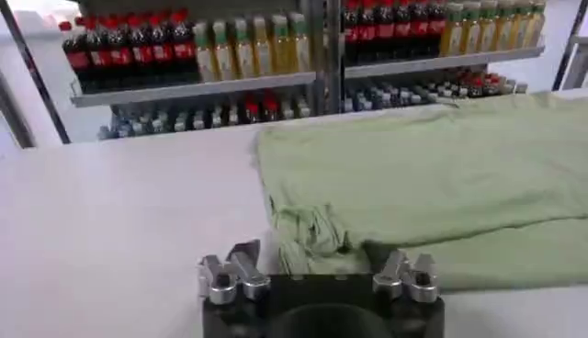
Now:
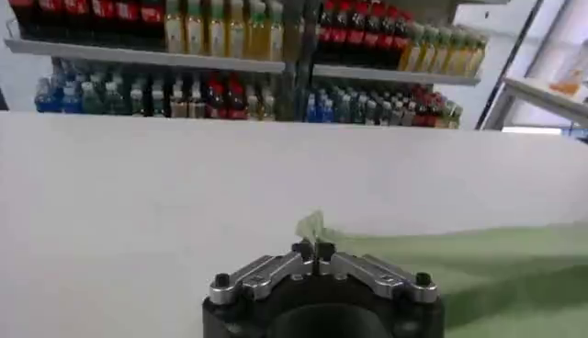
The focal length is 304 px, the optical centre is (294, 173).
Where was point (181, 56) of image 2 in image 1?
[214, 84]
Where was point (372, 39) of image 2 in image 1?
[404, 29]
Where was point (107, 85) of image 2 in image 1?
[154, 123]
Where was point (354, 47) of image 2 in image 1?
[385, 41]
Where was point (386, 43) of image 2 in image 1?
[421, 30]
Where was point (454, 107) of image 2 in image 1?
[516, 85]
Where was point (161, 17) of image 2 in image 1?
[192, 51]
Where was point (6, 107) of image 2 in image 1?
hidden
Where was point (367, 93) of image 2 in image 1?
[409, 87]
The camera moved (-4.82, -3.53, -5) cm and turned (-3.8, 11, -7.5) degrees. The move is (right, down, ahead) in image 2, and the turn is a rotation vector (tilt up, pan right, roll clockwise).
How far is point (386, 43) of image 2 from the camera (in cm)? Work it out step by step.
In image 1: (421, 30)
Lens distortion: small
Without the rotation = (421, 30) rotated by (3.8, -11, 7.5) degrees = (378, 29)
Parallax in y = 29 − 43 = -14 px
Pixels from centre = 29 − 173 = -144 px
Depth = (focal length × move down − pixels from centre × move ahead) / parallax = (304 × (-3.53) − (-144) × (-5)) / (-14) = (-1073.12 − 720) / (-14) = -1793.12 / (-14) = 128.1 cm
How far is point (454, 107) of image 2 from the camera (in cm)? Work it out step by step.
In image 1: (516, 85)
Lens distortion: small
Without the rotation = (516, 85) rotated by (3.8, -11, 7.5) degrees = (449, 98)
Parallax in y = 98 − 107 = -9 px, too small to triangulate
Depth ≈ 157.1 cm
